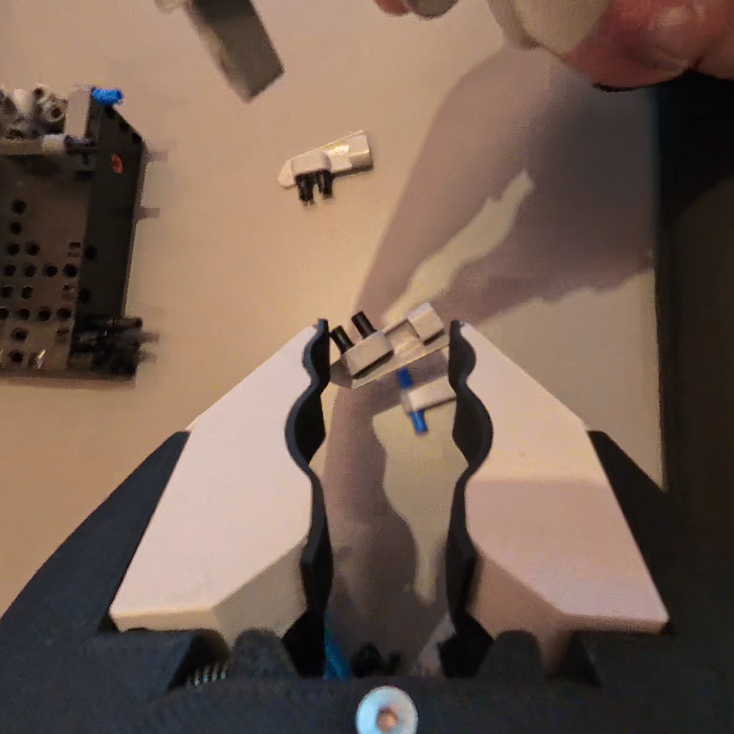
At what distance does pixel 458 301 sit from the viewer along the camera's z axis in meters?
0.18

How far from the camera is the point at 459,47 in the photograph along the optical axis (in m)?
0.20

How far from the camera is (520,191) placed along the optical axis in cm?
18.8

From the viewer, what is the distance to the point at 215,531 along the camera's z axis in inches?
2.92

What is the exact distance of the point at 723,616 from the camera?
5.9 cm

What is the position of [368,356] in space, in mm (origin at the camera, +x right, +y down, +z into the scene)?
(1, -3, 148)

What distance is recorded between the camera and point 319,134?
205mm

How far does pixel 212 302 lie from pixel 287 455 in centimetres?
12.8

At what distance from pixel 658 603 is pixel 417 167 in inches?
6.88

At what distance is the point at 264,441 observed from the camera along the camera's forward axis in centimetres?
9.1

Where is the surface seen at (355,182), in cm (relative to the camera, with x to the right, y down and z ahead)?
(-0.3, -7.4, 19.9)

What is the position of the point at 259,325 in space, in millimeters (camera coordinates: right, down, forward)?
(-41, -16, 194)

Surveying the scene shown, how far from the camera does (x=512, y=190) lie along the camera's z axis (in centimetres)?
18.8

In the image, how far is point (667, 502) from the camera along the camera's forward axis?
2.96 inches

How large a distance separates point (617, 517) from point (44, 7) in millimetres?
310
